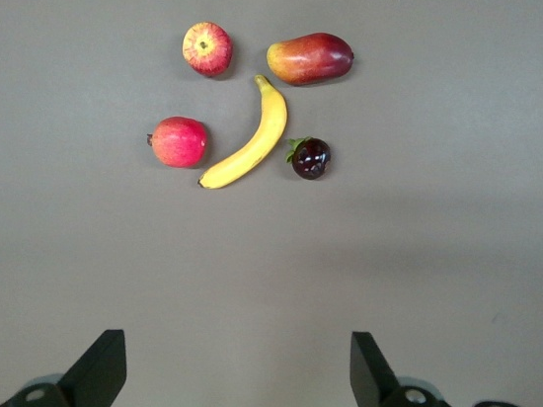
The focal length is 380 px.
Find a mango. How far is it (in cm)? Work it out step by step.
Position in the image: (312, 58)
Opposite edges: (269, 68), (350, 49)
Size in pixels = √((350 − 269)² + (68 − 49)²) = 83 px
Actual size ≈ 11.6 cm
Distance from the camera = focal length × actual size / size in pixels = 380 × 11.6 / 83 = 53.1 cm
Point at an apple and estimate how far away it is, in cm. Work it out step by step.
Position in the image: (206, 46)
Opposite edges: (188, 29), (226, 68)
Size in pixels = √((226 − 188)² + (68 − 29)²) = 54 px
Actual size ≈ 7.2 cm
Distance from the camera = focal length × actual size / size in pixels = 380 × 7.2 / 54 = 50.7 cm
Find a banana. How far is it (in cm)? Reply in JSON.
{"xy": [231, 168], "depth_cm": 57.6}
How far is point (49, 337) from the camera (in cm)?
68.0
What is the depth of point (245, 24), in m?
0.578
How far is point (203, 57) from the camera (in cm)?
52.7
